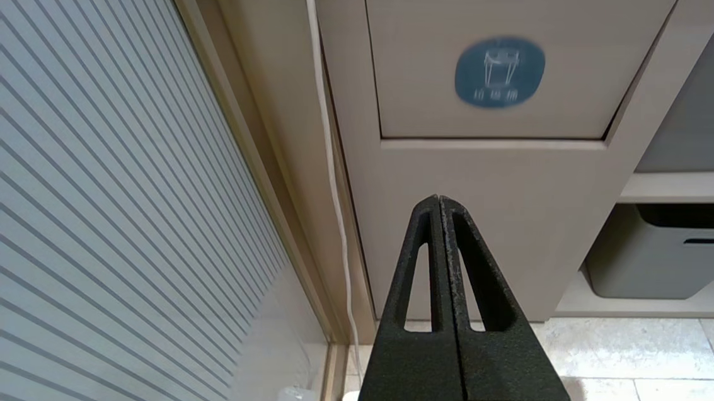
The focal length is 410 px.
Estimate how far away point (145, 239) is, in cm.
29.4
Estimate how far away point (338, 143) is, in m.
0.55
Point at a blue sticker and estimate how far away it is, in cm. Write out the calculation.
Pixel: (500, 65)
Edge pixels: (455, 72), (543, 72)
Size in pixels = 543 - 455 = 88 px
Actual size: about 10.0 cm
Distance = focal length * actual size / size in pixels = 410 * 10.0 / 88 = 46.6 cm
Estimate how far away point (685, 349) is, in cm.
94.2
